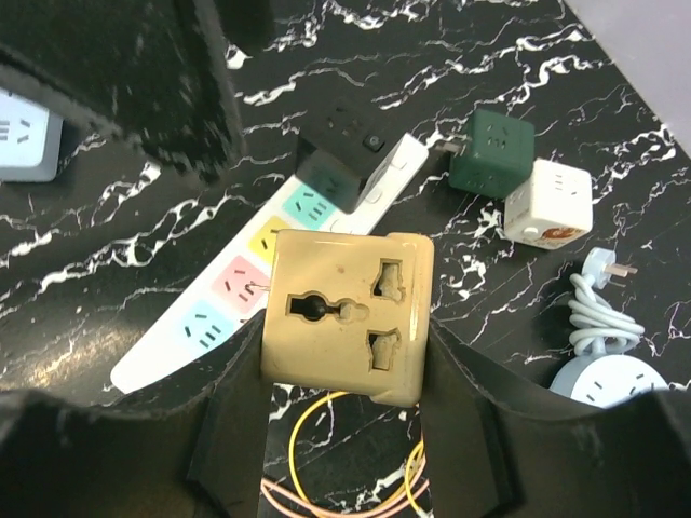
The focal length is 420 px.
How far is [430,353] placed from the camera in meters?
0.110

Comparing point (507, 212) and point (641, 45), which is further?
point (641, 45)

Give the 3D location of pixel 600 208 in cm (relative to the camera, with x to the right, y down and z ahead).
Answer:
(25.9, -5.7, 43.2)

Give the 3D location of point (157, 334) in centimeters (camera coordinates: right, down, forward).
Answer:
(-13.2, 4.8, 28.8)

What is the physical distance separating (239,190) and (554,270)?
29.9 centimetres

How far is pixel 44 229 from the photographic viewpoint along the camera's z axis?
1.062 feet

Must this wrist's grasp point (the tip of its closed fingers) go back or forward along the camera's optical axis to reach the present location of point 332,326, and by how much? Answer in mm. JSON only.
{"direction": "back", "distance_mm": 35}

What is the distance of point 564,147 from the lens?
0.448 metres

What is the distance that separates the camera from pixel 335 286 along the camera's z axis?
11.5 centimetres

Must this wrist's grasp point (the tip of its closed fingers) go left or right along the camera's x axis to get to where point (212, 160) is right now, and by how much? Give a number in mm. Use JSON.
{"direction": "left", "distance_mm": 22}

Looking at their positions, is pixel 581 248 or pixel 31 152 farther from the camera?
pixel 581 248

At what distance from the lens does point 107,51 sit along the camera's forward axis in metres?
0.059

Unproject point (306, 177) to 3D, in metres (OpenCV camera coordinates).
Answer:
(-0.034, -0.068, 0.332)

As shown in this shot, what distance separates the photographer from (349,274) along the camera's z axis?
0.116 m

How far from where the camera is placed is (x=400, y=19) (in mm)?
459

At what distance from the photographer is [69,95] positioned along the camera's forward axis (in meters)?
0.062

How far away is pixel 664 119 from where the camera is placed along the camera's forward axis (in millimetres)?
486

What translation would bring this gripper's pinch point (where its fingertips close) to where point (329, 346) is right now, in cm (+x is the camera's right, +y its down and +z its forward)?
(-0.4, 0.3, -3.6)

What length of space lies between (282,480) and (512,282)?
10.07 inches

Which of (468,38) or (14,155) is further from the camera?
(468,38)

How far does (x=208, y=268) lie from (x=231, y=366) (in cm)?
22.9

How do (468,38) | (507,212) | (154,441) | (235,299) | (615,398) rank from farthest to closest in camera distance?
(468,38) → (507,212) → (615,398) → (235,299) → (154,441)

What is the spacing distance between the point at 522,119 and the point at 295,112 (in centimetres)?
24.1

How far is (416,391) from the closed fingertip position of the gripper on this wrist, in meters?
0.045

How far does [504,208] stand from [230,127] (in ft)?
1.248

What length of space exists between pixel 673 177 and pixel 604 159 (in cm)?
8.7

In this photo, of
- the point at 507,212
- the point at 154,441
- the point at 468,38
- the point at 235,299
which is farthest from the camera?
the point at 468,38
